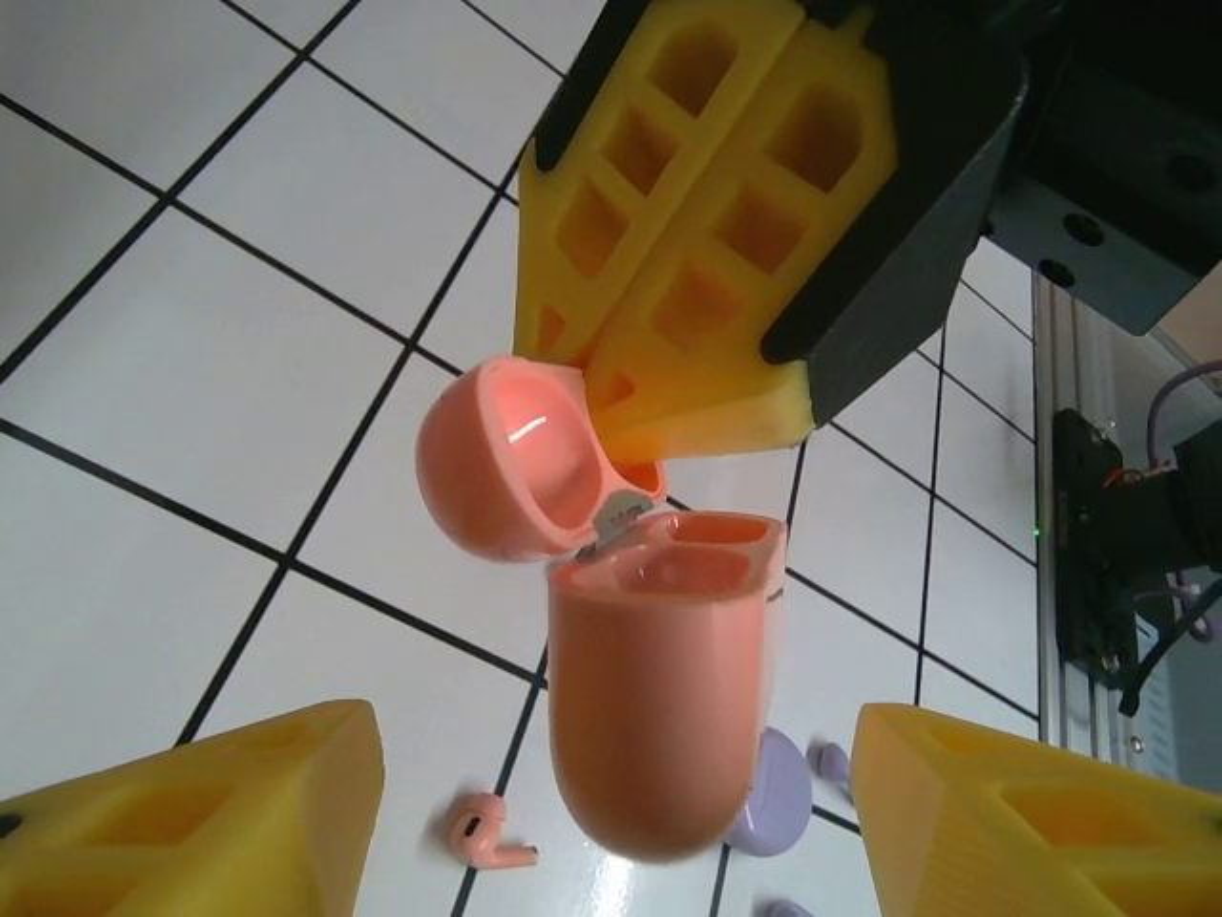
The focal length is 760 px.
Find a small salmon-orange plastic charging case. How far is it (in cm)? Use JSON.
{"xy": [646, 721], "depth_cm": 6.9}
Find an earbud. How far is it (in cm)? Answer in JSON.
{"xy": [478, 826], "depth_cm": 24.5}
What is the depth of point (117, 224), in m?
0.26
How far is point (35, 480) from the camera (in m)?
0.22
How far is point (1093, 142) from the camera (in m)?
0.10
